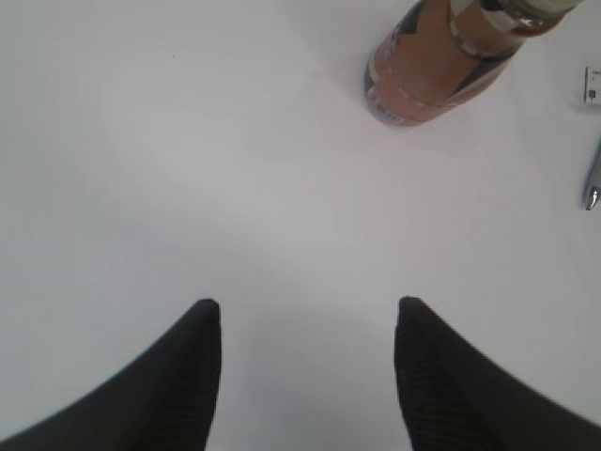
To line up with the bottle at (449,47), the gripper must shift right.
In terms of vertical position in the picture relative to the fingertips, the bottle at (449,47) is further up.
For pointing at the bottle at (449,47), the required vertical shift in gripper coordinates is up.
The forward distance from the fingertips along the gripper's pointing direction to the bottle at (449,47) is 4.5in.
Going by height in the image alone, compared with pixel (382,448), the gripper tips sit higher.
